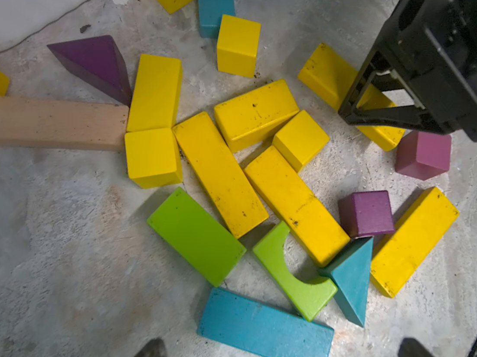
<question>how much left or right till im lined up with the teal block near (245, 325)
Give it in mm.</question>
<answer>24 mm left to line up with the teal block near (245, 325).</answer>
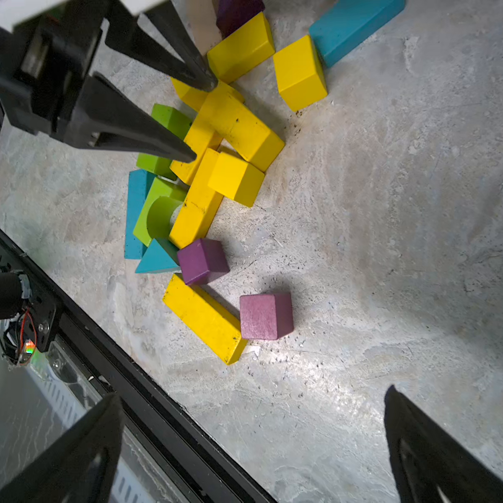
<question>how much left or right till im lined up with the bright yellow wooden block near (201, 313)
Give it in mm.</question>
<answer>40 mm left to line up with the bright yellow wooden block near (201, 313).</answer>
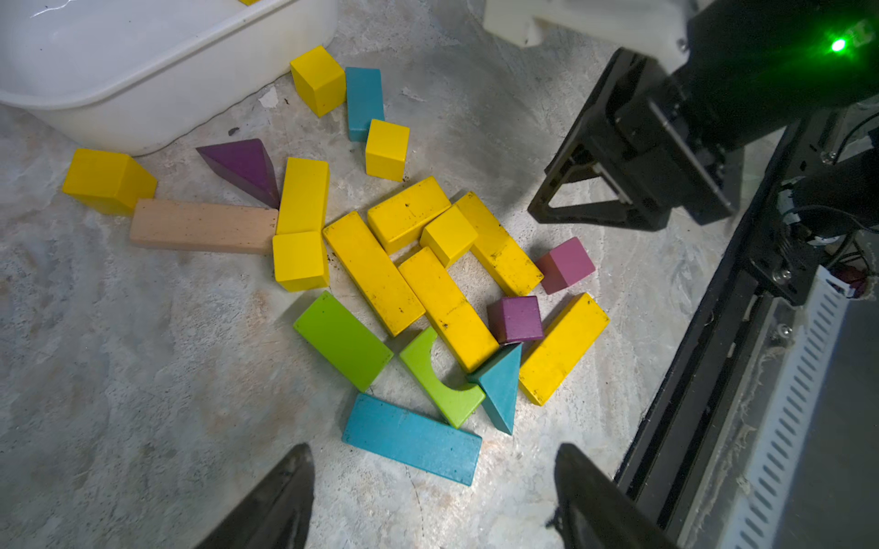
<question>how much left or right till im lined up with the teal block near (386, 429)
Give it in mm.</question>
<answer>31 mm left to line up with the teal block near (386, 429).</answer>
